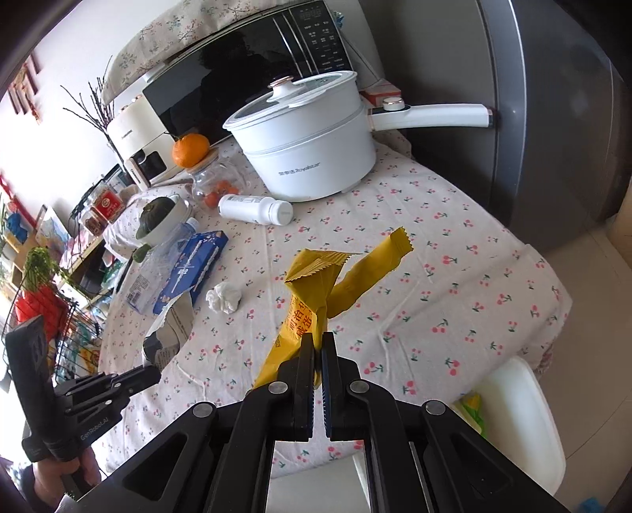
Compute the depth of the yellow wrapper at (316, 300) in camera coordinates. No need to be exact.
Maybe 5 inches.
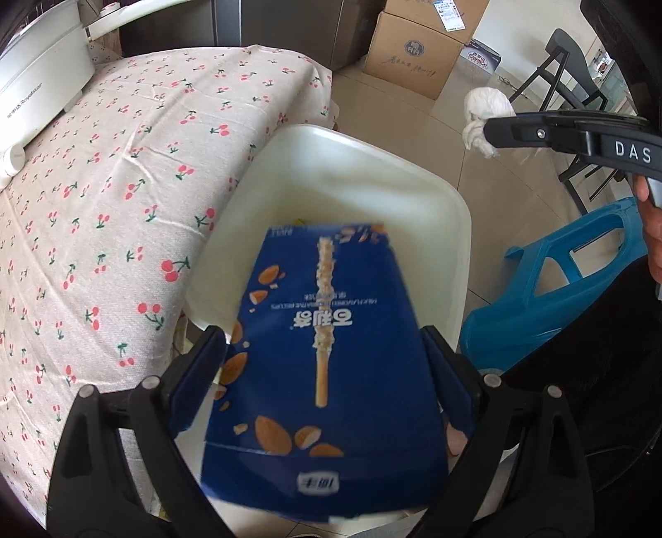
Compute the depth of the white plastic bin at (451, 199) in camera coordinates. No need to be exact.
Maybe 9 inches.
